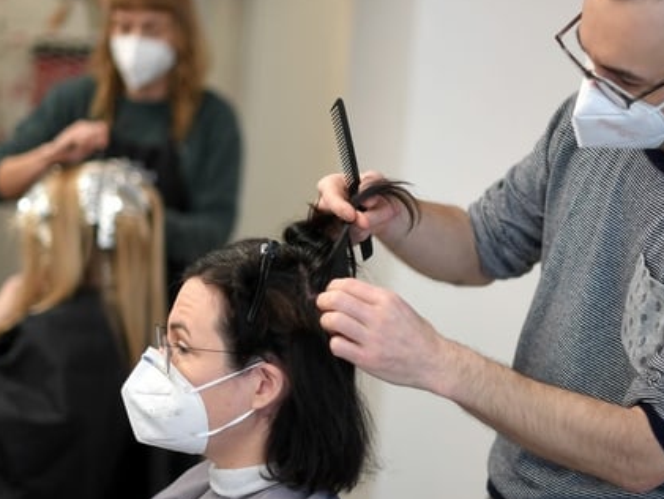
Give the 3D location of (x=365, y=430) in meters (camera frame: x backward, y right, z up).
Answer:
(-1.60, 0.05, -0.25)

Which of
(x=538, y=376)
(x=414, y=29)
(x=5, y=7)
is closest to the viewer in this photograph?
(x=538, y=376)

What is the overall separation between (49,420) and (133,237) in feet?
1.39

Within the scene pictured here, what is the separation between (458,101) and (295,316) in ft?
3.16

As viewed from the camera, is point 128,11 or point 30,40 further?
point 30,40

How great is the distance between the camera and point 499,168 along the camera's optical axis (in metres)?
2.35

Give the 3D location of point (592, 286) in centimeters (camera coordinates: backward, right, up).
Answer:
(-144, 32, -5)

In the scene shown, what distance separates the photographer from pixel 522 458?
152cm

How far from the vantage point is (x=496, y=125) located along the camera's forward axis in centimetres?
235

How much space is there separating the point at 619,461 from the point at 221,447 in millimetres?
569

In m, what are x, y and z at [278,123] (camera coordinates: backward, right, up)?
(-4.79, -0.22, 0.51)

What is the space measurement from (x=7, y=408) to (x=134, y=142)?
2.41 feet

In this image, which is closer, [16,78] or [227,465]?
[227,465]

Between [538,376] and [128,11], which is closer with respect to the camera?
[538,376]

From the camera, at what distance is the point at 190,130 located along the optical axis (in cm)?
282

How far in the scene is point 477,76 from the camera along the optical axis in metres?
2.34

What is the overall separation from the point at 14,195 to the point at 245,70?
230 cm

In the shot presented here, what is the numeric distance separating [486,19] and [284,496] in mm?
1154

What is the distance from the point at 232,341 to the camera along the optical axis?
155 cm

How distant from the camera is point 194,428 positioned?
1.53 metres

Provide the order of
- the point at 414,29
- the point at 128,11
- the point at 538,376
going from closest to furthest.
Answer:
the point at 538,376 → the point at 414,29 → the point at 128,11

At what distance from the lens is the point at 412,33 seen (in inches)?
92.3

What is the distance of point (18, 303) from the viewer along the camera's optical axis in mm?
2587
